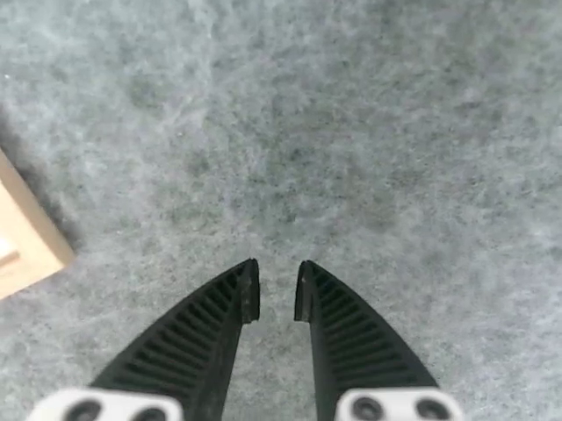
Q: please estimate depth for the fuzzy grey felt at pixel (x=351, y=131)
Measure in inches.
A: 4.9 inches
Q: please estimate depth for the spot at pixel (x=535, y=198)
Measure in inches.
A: 5.3 inches
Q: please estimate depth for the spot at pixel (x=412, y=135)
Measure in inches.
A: 5.0 inches
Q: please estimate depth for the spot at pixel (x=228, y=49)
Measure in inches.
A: 4.6 inches
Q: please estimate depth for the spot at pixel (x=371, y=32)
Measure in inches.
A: 4.6 inches
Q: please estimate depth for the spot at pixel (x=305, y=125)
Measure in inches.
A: 4.9 inches
